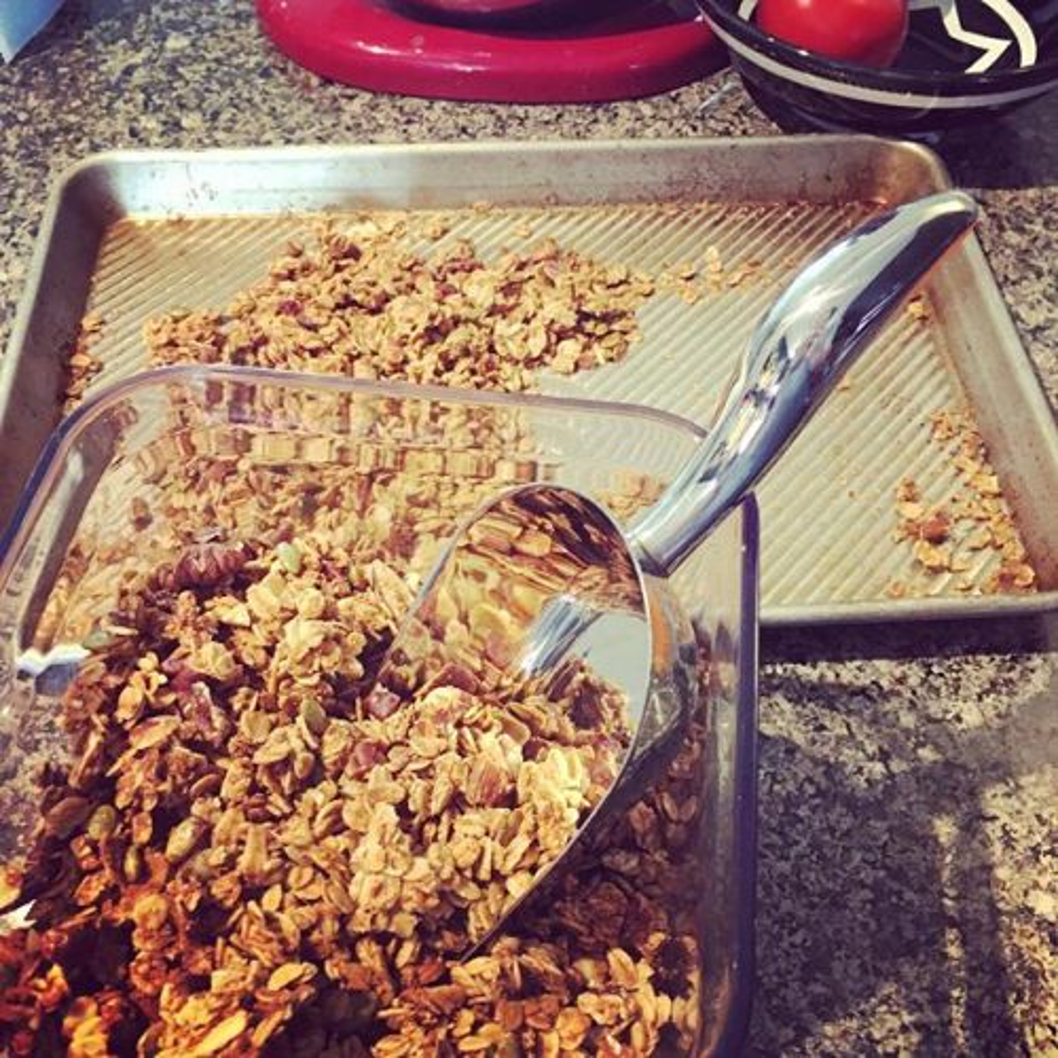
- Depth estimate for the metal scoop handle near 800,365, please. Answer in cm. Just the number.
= 38.3
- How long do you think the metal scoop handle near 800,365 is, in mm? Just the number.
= 107
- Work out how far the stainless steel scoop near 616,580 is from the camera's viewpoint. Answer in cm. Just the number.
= 42.8
